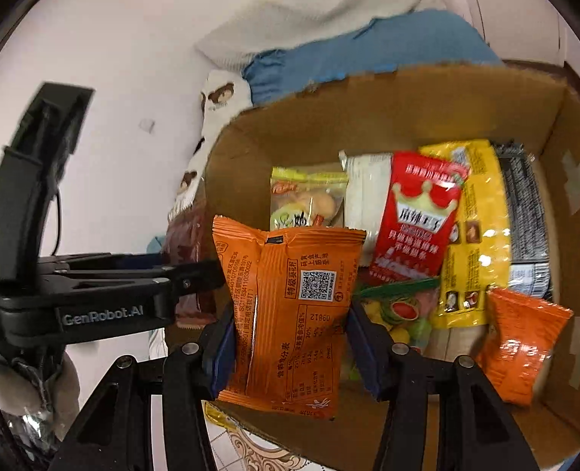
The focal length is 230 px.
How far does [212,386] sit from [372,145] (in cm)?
23.0

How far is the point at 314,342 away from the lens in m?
0.10

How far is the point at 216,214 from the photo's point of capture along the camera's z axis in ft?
0.71

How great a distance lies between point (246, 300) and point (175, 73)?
1502mm

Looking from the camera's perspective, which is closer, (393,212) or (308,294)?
(308,294)

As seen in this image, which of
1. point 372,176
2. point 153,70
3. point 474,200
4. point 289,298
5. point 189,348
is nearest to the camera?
point 189,348

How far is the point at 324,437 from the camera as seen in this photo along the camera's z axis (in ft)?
0.33

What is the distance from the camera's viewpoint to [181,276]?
113 mm

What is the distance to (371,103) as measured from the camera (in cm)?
16.2

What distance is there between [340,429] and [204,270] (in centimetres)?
13.3

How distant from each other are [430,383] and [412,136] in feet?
0.65

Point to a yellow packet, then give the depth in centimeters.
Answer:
[474, 228], 13.3 centimeters

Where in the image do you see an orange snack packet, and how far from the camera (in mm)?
[292,315], 100 mm

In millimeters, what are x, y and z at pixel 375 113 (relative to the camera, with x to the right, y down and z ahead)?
(72, -104, 171)

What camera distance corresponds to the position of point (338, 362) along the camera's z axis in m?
0.10

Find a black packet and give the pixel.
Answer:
[523, 213]

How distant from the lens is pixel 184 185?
1048 millimetres

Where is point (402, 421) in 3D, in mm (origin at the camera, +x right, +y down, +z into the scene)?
(30, 49, 42)

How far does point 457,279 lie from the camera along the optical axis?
139 millimetres
